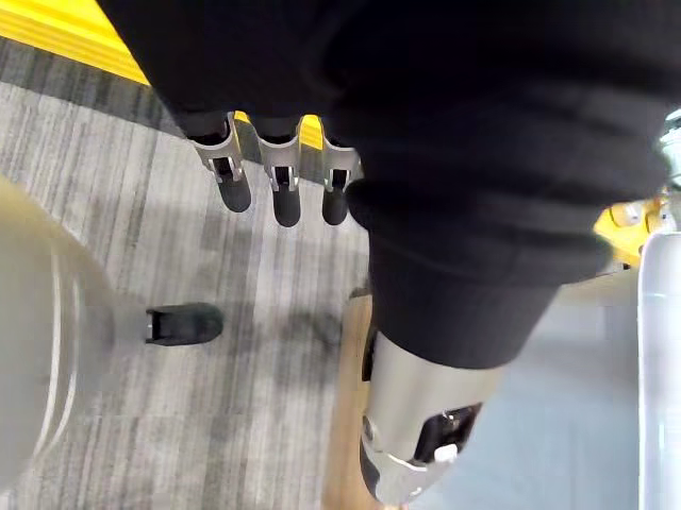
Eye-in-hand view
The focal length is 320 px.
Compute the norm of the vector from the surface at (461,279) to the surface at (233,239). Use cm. 59.9 centimeters.
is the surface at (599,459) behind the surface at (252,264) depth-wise No.
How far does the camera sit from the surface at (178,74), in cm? 7.3 centimeters.
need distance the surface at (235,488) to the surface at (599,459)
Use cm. 55.3 centimeters.
